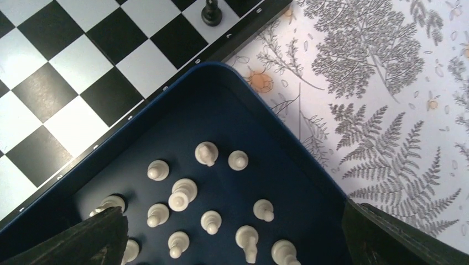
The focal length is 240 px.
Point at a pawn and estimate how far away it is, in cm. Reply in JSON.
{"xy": [178, 241], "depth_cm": 17.8}
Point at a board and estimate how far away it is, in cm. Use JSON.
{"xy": [95, 54], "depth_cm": 17.1}
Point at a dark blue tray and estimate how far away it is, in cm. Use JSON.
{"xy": [210, 110], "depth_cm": 19.1}
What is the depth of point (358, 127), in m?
0.208
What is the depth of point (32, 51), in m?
0.166
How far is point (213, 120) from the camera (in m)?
0.191
